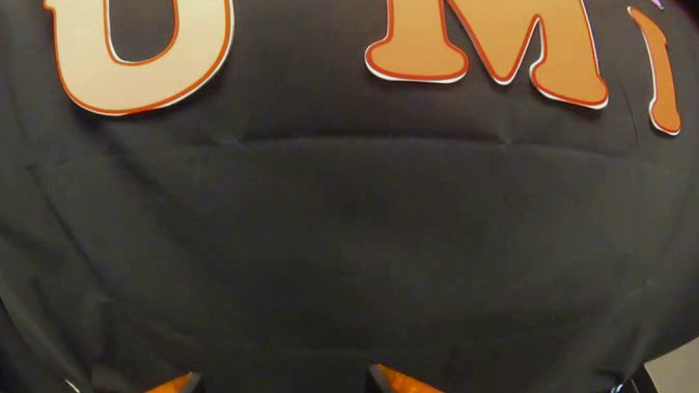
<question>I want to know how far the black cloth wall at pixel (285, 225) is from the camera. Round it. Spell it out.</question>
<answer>forty-one centimetres</answer>
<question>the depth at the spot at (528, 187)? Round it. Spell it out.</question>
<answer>forty-one centimetres</answer>
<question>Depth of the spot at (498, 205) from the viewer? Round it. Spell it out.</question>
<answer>forty-one centimetres</answer>
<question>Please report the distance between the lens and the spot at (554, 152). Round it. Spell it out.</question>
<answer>thirty-nine centimetres</answer>
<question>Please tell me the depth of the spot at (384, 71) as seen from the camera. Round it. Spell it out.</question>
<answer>thirty-five centimetres</answer>
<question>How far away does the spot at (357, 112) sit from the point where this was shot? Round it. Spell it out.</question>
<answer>thirty-six centimetres</answer>
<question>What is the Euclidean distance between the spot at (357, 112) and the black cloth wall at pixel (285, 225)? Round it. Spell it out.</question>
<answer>eighteen centimetres</answer>
